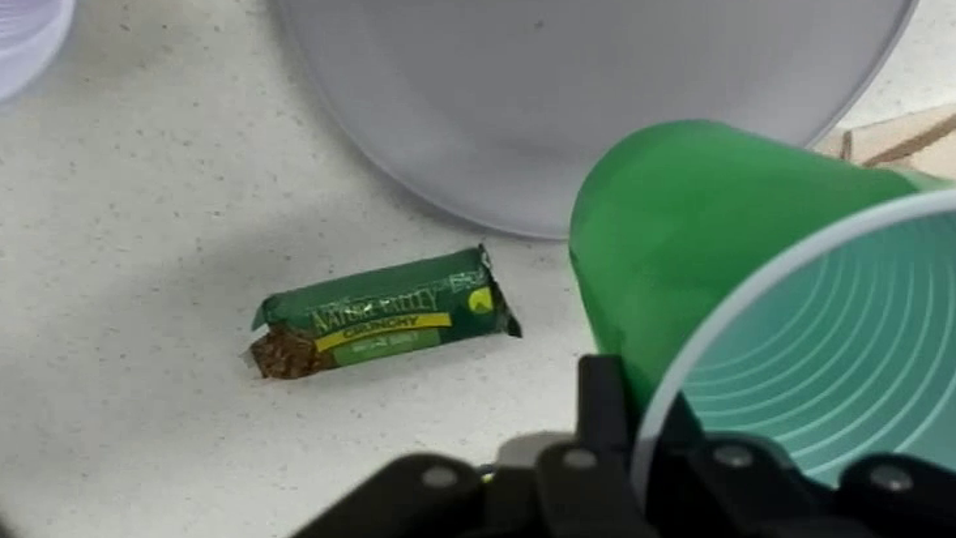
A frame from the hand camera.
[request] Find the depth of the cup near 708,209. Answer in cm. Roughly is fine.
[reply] 16cm
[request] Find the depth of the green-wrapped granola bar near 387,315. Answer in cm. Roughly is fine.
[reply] 46cm
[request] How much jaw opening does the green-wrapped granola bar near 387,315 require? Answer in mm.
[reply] 42mm
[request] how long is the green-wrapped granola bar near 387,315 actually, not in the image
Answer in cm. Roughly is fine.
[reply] 12cm
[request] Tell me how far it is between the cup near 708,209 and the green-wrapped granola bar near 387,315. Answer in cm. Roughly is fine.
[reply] 31cm
